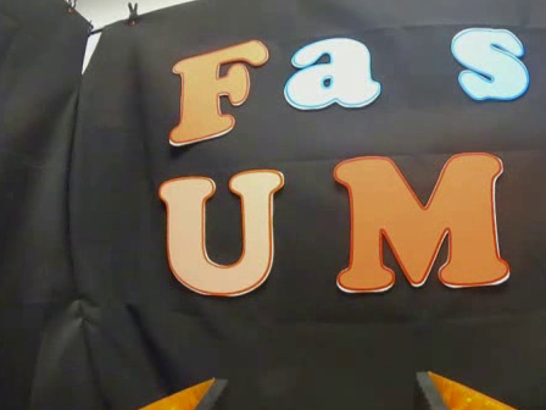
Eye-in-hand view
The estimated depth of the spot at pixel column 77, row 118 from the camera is 119.2 cm.
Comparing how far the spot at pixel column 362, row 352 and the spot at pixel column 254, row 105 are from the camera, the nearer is the spot at pixel column 362, row 352.
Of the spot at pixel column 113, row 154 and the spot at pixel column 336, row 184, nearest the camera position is the spot at pixel column 336, row 184.
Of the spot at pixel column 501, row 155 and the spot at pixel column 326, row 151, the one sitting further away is the spot at pixel column 326, row 151.
